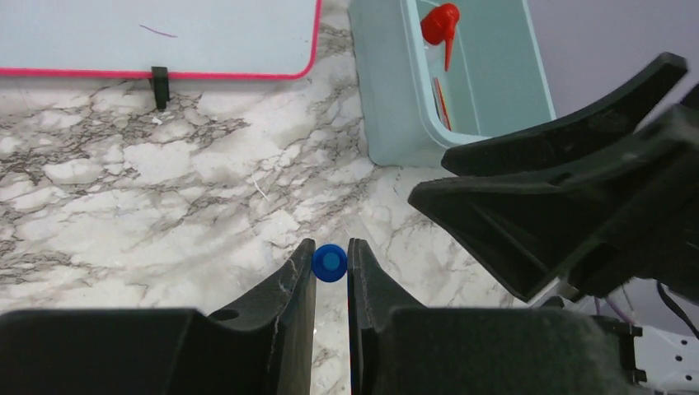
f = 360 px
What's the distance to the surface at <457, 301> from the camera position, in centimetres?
Approximately 48.6 centimetres.
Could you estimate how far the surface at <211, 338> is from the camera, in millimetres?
Approximately 37 millimetres.
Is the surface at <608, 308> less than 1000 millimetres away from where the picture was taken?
Yes.
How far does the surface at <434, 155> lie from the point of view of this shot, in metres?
Approximately 0.427 metres.
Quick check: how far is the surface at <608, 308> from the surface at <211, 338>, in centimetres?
Approximately 67.2 centimetres.
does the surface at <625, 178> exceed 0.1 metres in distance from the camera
Yes.
